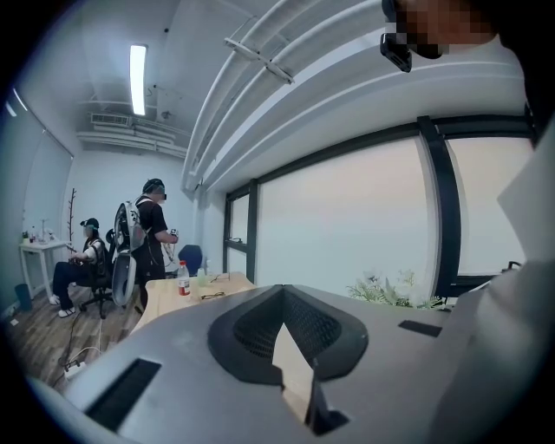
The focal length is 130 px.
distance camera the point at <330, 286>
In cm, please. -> 88 centimeters.
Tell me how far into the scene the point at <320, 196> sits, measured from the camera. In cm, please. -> 101 centimeters.
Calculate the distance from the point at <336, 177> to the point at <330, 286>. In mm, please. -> 819 millimeters.
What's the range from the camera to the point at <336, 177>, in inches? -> 36 inches.
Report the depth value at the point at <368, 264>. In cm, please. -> 71 centimeters.
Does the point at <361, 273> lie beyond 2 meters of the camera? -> No.
